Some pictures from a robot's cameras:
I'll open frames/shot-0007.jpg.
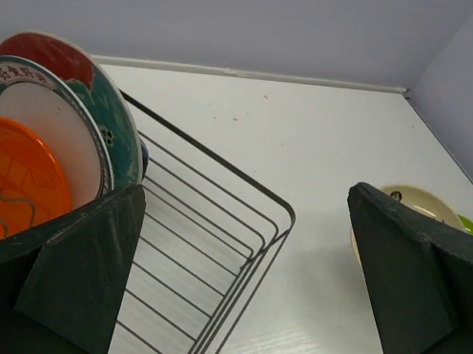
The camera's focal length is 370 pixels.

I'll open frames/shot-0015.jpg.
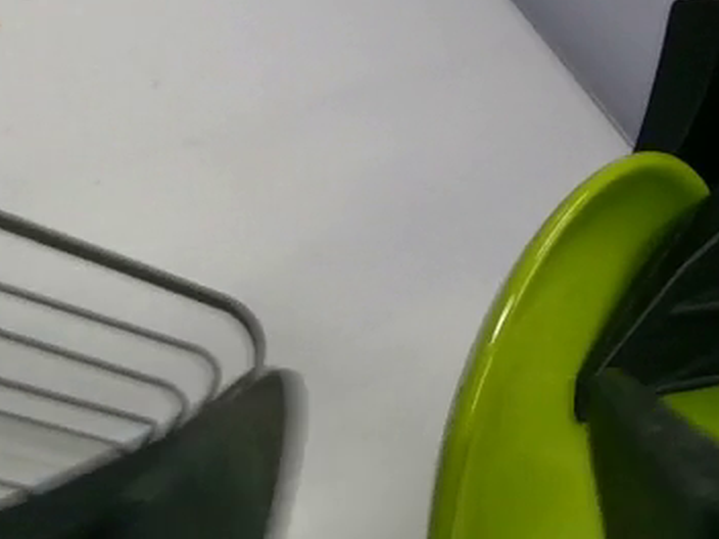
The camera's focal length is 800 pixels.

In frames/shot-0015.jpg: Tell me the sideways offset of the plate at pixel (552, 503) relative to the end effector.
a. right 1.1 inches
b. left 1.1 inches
a.
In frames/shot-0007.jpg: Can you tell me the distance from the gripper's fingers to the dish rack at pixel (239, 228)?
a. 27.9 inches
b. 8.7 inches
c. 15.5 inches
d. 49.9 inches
c.
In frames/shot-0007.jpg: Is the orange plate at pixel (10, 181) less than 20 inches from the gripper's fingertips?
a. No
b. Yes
b.
